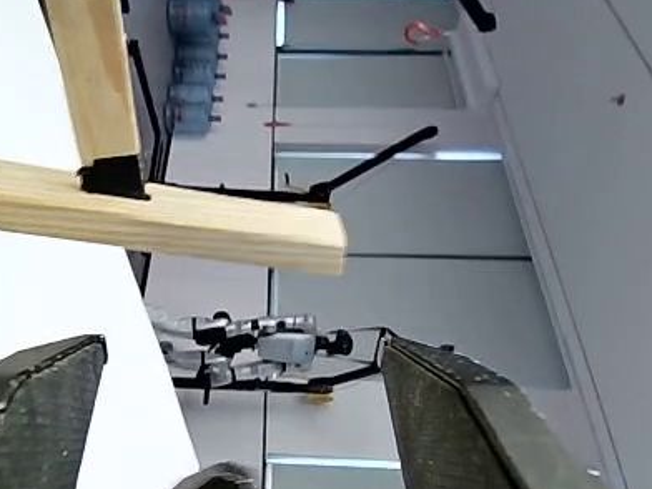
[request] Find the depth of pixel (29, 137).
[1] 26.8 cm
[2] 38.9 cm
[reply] 2
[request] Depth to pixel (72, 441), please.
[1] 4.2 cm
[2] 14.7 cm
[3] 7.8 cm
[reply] 3
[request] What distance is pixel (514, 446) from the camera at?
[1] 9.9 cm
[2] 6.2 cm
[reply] 2
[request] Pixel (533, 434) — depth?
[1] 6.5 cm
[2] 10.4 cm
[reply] 1
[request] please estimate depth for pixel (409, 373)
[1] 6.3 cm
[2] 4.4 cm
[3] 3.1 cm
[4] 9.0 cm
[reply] 4
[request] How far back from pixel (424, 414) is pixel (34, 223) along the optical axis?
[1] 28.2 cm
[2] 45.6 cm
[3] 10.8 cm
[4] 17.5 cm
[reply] 3
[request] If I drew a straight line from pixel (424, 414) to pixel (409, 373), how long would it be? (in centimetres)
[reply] 0.9 cm
